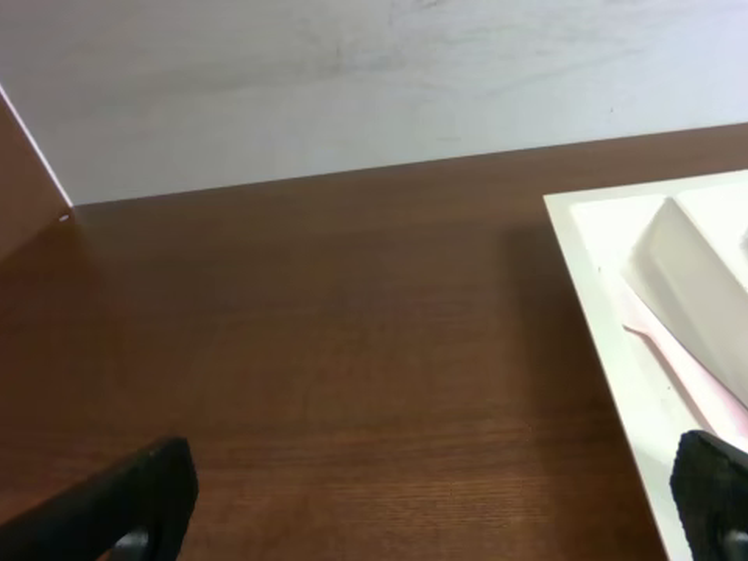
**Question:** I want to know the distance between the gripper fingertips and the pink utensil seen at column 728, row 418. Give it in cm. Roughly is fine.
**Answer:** 24 centimeters

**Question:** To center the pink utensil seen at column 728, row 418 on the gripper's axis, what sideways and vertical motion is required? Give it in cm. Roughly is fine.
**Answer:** right: 16 centimeters / down: 11 centimeters

